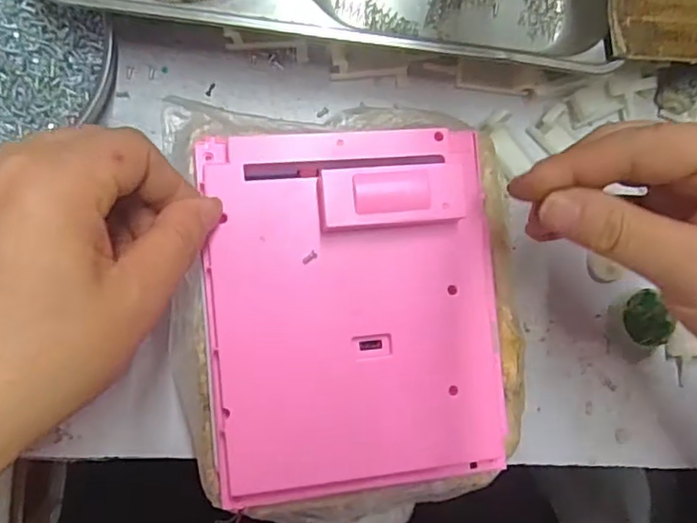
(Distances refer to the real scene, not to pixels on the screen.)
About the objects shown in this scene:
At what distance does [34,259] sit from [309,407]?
0.125 m

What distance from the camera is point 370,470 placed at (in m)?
0.253

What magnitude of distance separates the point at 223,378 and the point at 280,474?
47 mm

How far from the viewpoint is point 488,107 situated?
1.066ft

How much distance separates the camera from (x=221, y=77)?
12.22 inches

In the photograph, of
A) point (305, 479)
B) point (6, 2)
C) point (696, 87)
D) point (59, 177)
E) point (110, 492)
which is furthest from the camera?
point (110, 492)

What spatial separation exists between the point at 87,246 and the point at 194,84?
15.1cm

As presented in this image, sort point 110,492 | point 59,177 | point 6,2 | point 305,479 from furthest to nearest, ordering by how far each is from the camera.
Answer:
point 110,492 > point 6,2 > point 305,479 > point 59,177

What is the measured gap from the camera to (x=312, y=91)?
317 millimetres

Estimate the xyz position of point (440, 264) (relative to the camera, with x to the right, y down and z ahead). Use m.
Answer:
(0.041, 0.001, 0.260)

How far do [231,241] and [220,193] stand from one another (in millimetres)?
20

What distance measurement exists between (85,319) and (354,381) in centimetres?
11.5

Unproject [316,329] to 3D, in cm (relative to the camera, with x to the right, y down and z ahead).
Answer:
(-1.4, 2.9, 25.6)

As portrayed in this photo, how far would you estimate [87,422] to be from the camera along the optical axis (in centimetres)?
30.0

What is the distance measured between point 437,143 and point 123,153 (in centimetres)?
13.2

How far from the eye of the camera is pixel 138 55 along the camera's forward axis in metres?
0.304

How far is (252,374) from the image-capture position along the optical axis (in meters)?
0.252

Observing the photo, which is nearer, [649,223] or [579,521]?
[649,223]

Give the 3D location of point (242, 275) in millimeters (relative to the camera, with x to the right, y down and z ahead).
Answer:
(-44, 6, 252)

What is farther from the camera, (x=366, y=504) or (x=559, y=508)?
(x=559, y=508)

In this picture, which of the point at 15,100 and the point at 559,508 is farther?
the point at 559,508

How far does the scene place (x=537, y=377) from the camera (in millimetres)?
324

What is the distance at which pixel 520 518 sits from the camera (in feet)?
1.344
